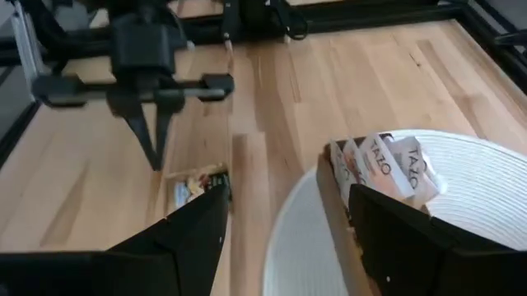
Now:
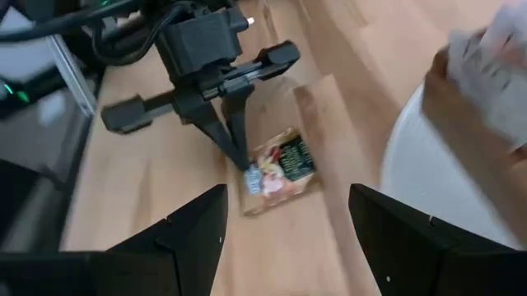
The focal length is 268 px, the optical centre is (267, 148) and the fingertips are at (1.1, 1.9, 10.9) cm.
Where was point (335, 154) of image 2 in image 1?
[249, 194]
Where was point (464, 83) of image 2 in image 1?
[336, 169]
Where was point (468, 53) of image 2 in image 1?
[337, 153]
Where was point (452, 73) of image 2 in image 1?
[332, 160]
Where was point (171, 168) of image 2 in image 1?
[109, 175]
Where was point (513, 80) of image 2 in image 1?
[350, 177]
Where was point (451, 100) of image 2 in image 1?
[327, 178]
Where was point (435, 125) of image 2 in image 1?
[320, 191]
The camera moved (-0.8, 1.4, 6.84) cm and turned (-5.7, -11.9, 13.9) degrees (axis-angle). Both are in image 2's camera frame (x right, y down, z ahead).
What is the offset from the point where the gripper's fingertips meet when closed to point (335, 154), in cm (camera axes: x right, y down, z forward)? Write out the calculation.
Match in image 1: (249, 194)
Lens distortion: small
Without the rotation = (249, 194) rotated by (5.7, 11.9, -13.9) degrees = (313, 164)
Shift in x = 313 - 335 = -22 px
Pixels from centre = 313 - 267 = 46 px
Depth = (focal length * move right - pixels from centre * move ahead) / shift = (268 * (-0.8) - 46 * 6.84) / (-22) = (-214.4 - 314.64) / (-22) = -529.04 / (-22) = 24.0 cm
Right of the camera = (x - centre x) * depth / focal length = (335 - 267) * 24.0 / 268 = 6.1 cm
Down from the camera = (y - centre y) * depth / focal length = (154 - 148) * 24.0 / 268 = 0.5 cm
Offset = (right, down, depth) - fingertips = (6.1, 0.5, 24.0) - (1.1, 1.9, 10.9) = (5.0, -1.4, 13.1) cm
Would the fingertips close on that exact spot? no
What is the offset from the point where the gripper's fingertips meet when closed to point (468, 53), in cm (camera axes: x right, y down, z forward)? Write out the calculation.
Match in image 1: (337, 153)
Lens distortion: small
Without the rotation = (337, 153) rotated by (5.7, 11.9, -13.9) degrees = (397, 100)
Shift in x = 397 - 468 = -71 px
Pixels from centre = 397 - 267 = 130 px
Depth = (focal length * move right - pixels from centre * move ahead) / shift = (268 * (-0.8) - 130 * 6.84) / (-71) = (-214.4 - 889.2) / (-71) = -1103.6 / (-71) = 15.5 cm
Right of the camera ~ 11.8 cm
Down from the camera ~ -5.6 cm
Offset = (right, down, depth) - fingertips = (11.8, -5.6, 15.5) - (1.1, 1.9, 10.9) = (10.7, -7.5, 4.6) cm
Would the fingertips close on that exact spot? no
